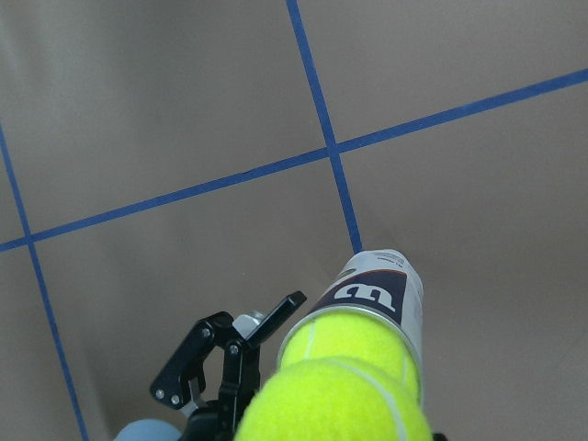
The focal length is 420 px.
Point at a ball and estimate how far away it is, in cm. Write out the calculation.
Location: (333, 399)
Edges: (253, 398), (413, 398)
Size in the image = 413 - 253 = 160 px
Real size ≈ 5.3 cm
Depth = focal length * real size / size in the image = 420 * 5.3 / 160 = 13.9 cm
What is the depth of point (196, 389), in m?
0.318
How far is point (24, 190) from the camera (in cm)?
50.4
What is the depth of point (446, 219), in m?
0.382
